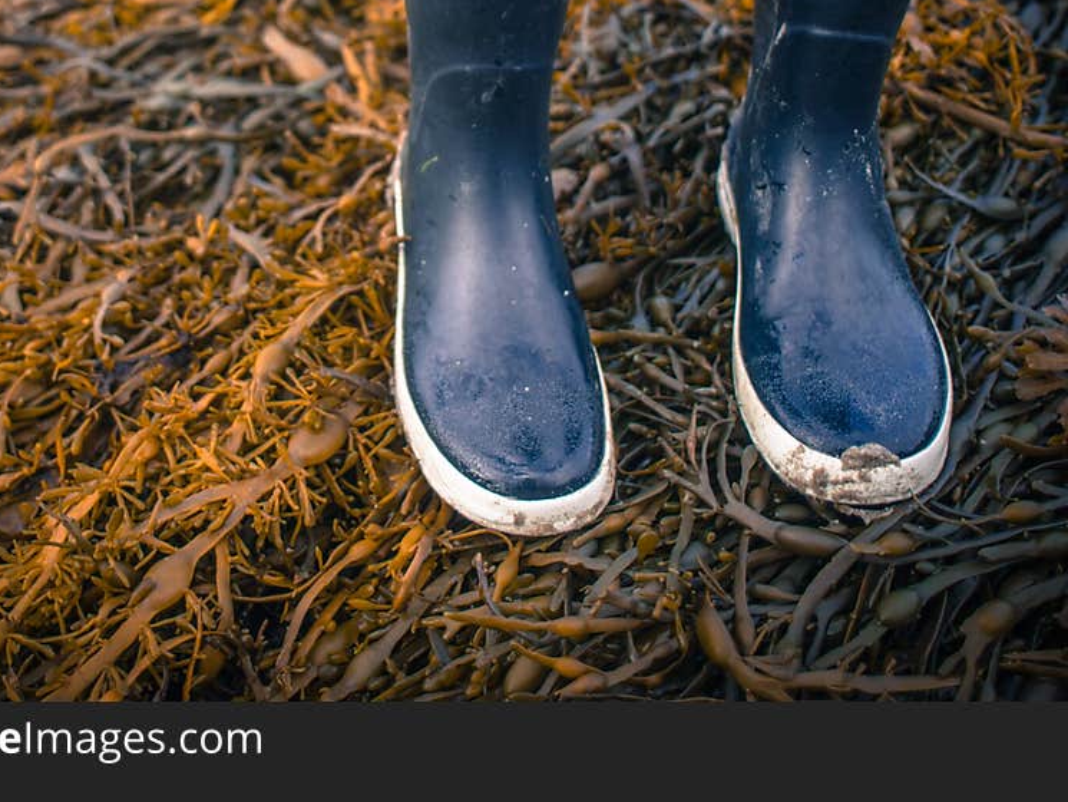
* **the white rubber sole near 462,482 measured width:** 0.10 m
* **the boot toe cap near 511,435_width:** 0.12 m
